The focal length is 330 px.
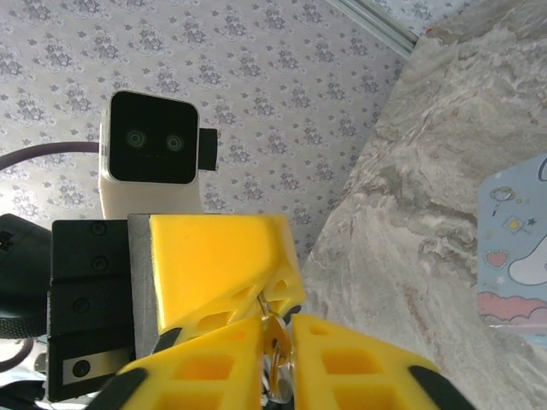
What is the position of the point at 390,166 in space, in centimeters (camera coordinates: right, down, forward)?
(20.3, -6.8, 58.7)

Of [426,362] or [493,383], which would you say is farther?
[493,383]

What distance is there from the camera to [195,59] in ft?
2.253

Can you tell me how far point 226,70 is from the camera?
2.309 feet

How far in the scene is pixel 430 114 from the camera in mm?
547

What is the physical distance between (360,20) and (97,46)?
559 millimetres

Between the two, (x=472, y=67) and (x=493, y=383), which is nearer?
(x=493, y=383)

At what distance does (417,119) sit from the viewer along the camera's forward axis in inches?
22.64

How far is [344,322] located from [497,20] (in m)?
0.514

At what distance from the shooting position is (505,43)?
0.460m

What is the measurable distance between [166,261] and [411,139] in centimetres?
55.6

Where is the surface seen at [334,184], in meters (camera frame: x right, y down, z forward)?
(0.141, -0.048, 0.789)

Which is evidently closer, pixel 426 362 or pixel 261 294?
pixel 426 362

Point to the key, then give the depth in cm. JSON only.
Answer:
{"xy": [275, 359], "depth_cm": 8.3}

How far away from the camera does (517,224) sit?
0.242m

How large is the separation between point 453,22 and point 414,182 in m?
0.348

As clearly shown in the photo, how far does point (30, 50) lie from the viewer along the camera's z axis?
61.2cm

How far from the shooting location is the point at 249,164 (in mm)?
737
